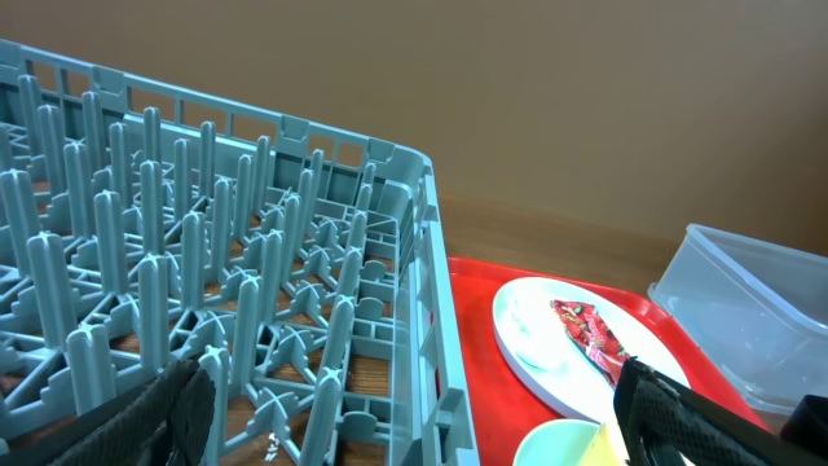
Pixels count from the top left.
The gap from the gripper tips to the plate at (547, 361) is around 30.0 centimeters.
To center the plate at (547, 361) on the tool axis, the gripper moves 11.5 centimeters to the right and 18.6 centimeters down.
